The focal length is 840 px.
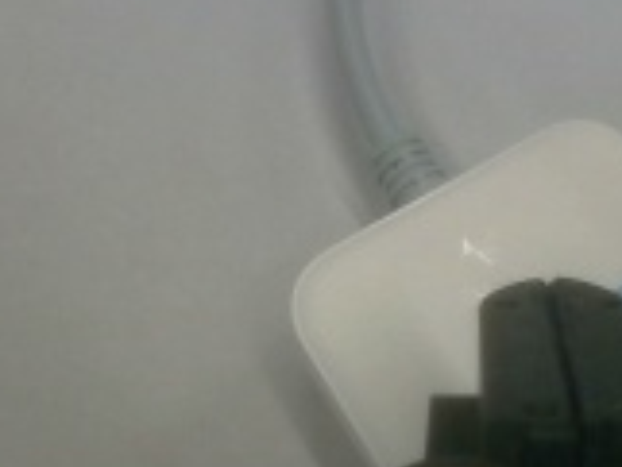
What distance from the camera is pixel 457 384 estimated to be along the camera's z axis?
0.133 meters

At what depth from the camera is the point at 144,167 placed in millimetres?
189

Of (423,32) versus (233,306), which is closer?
(233,306)

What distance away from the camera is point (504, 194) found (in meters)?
0.147

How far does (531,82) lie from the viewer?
7.48 inches

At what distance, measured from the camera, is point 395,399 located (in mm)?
134

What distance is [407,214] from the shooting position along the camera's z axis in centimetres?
14.7

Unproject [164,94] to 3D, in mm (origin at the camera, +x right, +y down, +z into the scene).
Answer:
(-31, -30, 196)

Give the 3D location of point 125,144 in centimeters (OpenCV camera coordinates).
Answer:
(-3.8, -1.9, 19.2)

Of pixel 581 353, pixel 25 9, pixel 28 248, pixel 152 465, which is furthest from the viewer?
pixel 25 9

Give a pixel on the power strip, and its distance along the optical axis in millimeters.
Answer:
(434, 318), 139 millimeters

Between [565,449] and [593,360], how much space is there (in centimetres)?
1.4

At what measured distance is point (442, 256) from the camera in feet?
0.469

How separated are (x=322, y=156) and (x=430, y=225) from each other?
4.7 cm

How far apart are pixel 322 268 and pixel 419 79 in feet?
0.221

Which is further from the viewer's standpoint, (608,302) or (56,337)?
(56,337)

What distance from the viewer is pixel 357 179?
0.600 ft

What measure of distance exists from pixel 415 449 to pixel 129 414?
0.205 ft
